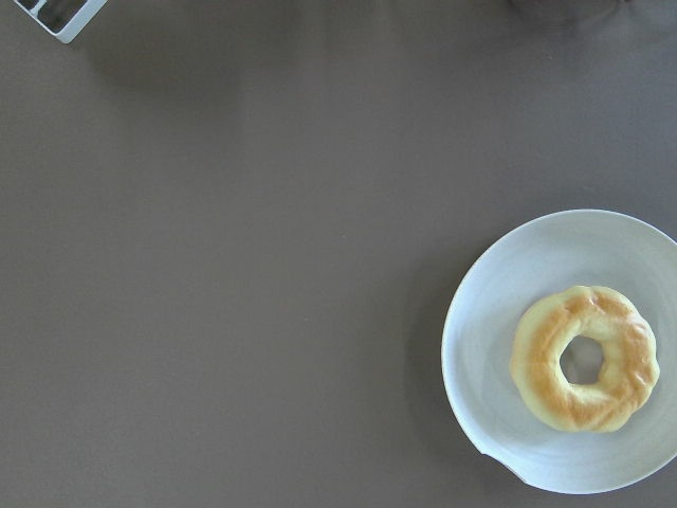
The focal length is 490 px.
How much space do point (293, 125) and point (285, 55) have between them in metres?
0.050

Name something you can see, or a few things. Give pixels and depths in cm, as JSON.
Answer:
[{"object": "donut", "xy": [585, 357], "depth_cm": 35.8}, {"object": "round notched plate", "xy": [482, 349], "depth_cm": 35.9}]

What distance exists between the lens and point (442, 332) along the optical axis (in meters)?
0.361

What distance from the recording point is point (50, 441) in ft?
1.146

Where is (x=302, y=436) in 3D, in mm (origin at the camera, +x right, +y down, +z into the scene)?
(-27, 130, 355)

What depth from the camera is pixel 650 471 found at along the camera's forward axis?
34.5 cm

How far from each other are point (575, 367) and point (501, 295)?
76 mm

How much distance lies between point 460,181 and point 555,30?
0.431 feet

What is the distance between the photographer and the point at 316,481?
35.4 centimetres

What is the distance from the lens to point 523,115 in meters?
0.360

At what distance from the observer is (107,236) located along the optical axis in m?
0.352

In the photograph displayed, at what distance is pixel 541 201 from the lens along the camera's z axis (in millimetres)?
362

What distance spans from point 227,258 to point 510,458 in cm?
24.8

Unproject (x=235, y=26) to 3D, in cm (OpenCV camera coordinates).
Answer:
(-7.4, -16.5, 35.3)

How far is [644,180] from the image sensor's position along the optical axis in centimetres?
36.4
